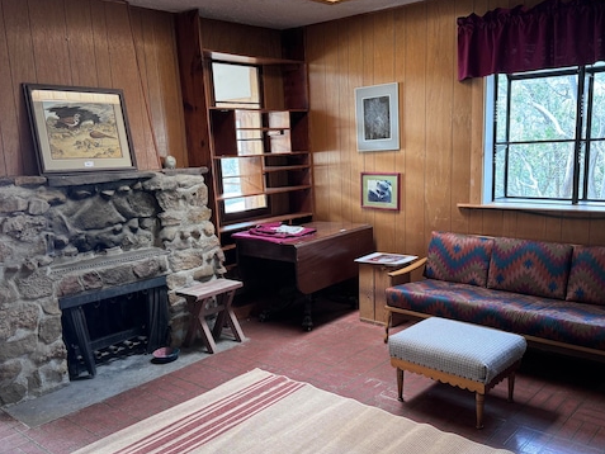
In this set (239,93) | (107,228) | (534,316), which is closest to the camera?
(534,316)

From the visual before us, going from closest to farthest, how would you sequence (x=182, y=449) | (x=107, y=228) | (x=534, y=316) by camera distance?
(x=182, y=449)
(x=534, y=316)
(x=107, y=228)

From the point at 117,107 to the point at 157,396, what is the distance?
204 centimetres

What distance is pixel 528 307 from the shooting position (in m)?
3.39

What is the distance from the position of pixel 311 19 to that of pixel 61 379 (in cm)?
352

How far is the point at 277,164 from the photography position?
17.2 feet

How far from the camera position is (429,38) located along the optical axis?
4285 mm

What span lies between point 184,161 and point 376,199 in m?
1.70

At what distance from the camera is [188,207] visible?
4.17 meters

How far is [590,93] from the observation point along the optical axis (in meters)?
3.69

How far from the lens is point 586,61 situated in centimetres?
349

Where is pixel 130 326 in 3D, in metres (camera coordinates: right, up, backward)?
(-1.31, -0.76, -4.09)

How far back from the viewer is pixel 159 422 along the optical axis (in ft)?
9.71

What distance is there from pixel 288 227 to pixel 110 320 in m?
1.60

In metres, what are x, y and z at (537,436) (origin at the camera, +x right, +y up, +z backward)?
(1.19, -1.06, -2.65)

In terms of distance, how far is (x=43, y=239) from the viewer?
11.1 feet

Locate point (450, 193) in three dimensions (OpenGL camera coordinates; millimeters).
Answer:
(1198, 270, -4318)

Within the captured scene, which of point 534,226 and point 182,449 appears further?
point 534,226

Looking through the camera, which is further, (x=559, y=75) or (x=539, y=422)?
(x=559, y=75)

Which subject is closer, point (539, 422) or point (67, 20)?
point (539, 422)

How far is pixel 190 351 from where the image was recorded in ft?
13.2

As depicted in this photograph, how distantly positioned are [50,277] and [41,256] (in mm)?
138

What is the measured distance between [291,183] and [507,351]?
118 inches
